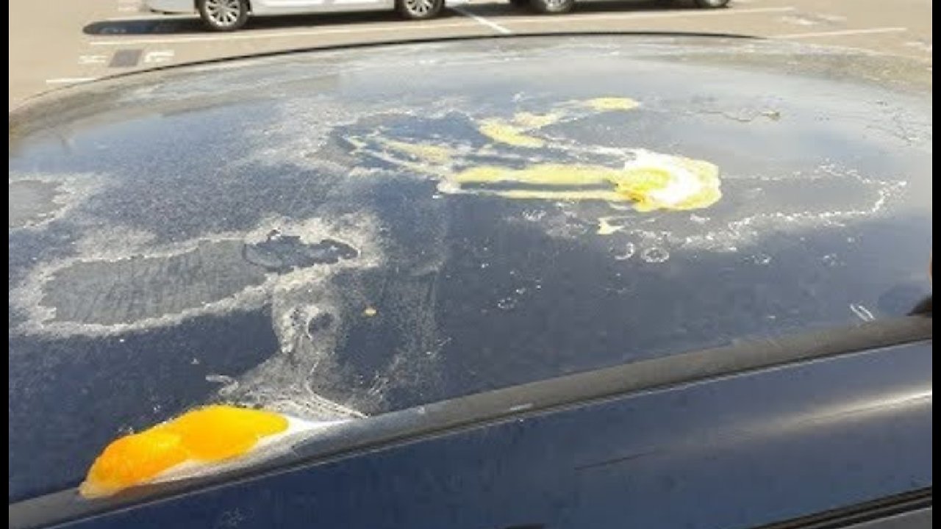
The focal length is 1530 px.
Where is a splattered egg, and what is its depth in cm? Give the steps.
Pixel: (187, 448)
Edge pixels: (81, 484), (315, 424)
Span in the image = sqrt((315 - 81)**2 + (484 - 424)**2) = 242 px
Actual span ~ 12.0 cm
Distance = focal length * actual span / span in the image = 1530 * 12.0 / 242 = 75.9 cm
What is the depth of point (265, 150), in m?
1.059
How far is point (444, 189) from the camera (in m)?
0.985
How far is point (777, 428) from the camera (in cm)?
77.8
